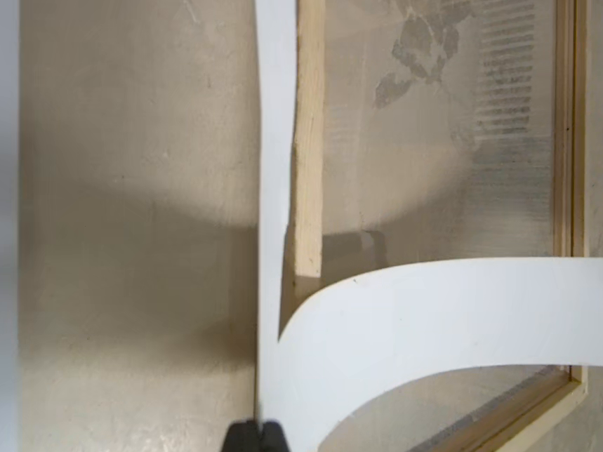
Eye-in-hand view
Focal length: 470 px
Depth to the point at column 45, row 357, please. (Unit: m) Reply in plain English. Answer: The distance from the camera to the point at column 45, row 357 is 0.129 m.
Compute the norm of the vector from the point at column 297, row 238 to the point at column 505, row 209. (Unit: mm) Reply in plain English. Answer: The vector from the point at column 297, row 238 to the point at column 505, row 209 has a length of 222 mm.
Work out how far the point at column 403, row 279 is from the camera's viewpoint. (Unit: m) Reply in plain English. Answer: The point at column 403, row 279 has a depth from the camera of 0.217 m.
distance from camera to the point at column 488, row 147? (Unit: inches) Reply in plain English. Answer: From the lens, the point at column 488, row 147 is about 12.5 in away.
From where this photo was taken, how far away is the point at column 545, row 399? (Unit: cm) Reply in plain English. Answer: The point at column 545, row 399 appears at a camera distance of 37.6 cm.
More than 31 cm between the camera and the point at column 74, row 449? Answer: No
